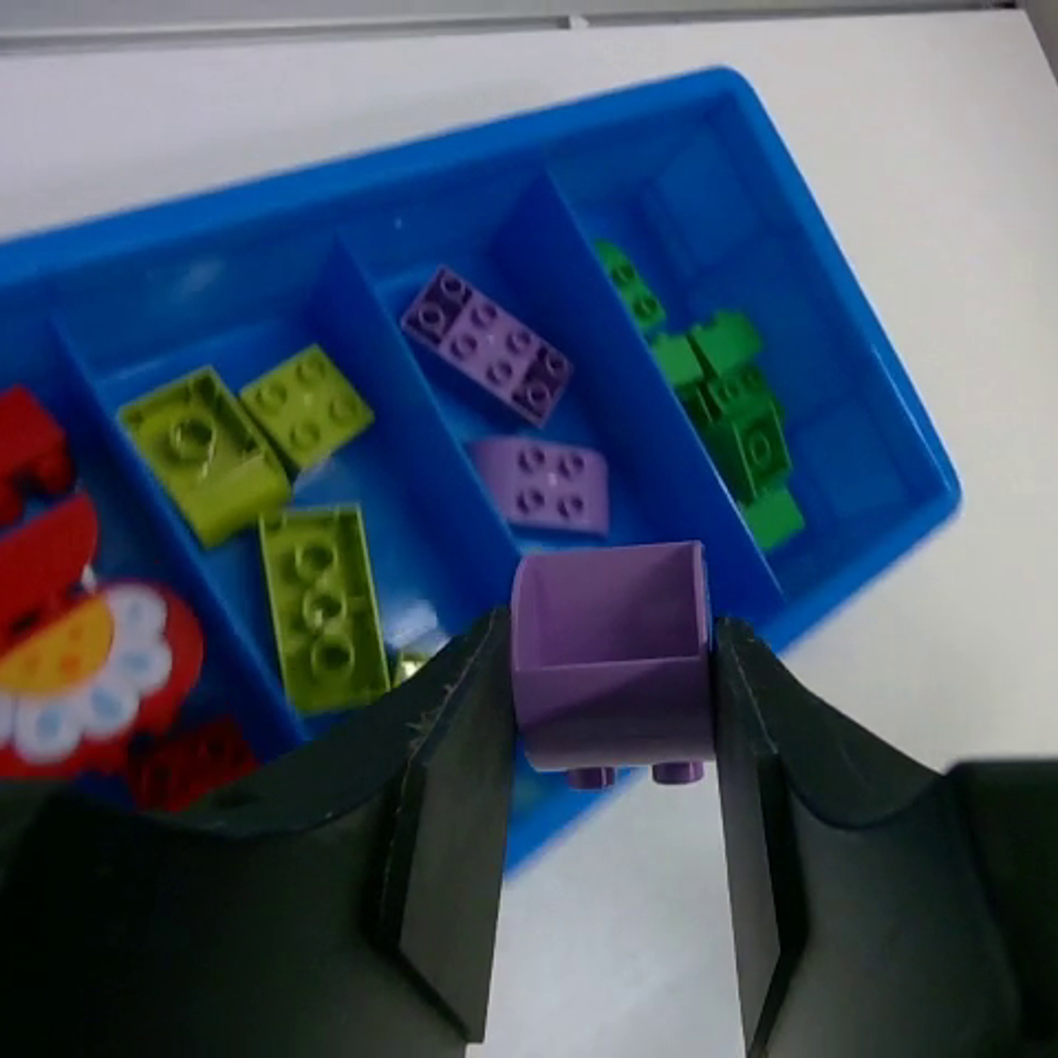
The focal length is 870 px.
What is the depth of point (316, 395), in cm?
28.7
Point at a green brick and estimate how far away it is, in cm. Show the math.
Position in the image: (195, 435)
Edges: (162, 388), (252, 518)
Apparent size = √((252 - 162)² + (518 - 388)²) = 158 px
Physical size ≈ 4.7 cm
Distance from the camera = focal length × physical size / apparent size = 870 × 4.7 / 158 = 25.9 cm
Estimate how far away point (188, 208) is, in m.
0.222
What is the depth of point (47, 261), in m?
0.204
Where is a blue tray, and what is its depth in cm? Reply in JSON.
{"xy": [91, 314], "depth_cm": 23.3}
